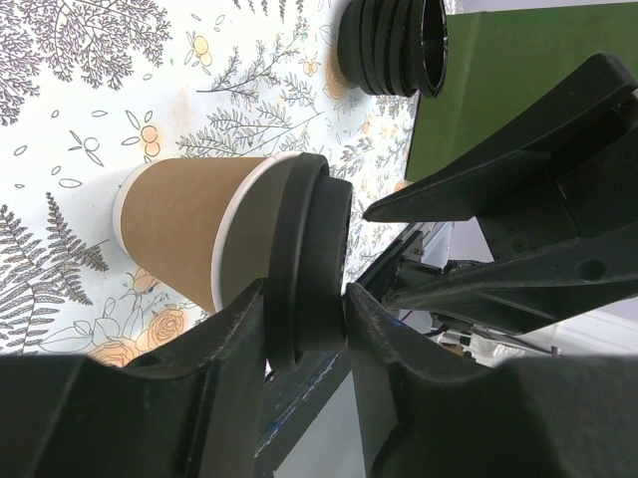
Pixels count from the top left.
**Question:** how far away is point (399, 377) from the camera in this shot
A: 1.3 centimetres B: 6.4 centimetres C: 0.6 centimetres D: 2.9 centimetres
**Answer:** B

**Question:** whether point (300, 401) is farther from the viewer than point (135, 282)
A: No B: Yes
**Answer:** B

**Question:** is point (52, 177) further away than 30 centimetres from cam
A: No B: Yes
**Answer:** A

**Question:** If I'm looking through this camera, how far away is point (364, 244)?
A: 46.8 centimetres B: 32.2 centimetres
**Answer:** A

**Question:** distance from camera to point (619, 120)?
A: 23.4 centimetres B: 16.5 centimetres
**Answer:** B

